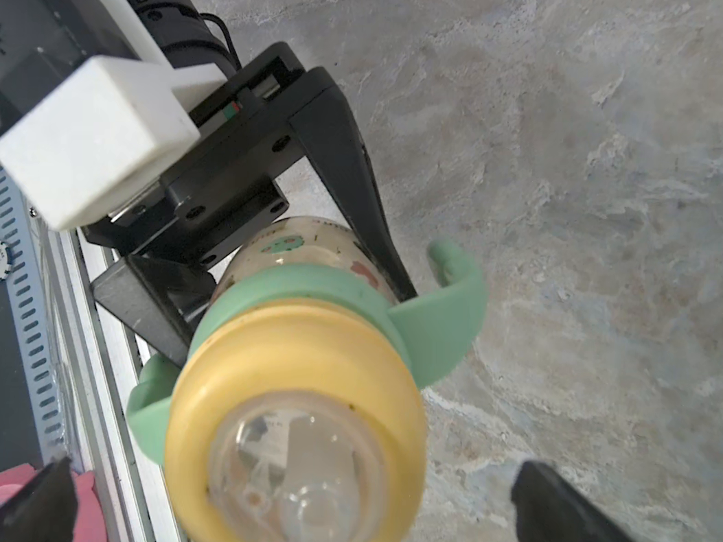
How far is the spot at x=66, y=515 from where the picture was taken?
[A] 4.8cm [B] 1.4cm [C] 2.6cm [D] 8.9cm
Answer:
D
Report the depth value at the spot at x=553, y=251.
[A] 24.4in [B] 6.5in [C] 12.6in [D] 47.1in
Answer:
C
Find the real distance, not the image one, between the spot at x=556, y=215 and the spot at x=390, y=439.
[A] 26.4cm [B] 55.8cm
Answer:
A
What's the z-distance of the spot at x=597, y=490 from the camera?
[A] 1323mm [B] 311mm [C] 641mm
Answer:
B
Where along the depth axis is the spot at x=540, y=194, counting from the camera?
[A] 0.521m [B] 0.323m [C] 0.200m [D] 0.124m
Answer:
B
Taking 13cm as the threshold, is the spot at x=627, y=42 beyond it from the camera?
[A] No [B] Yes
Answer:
B
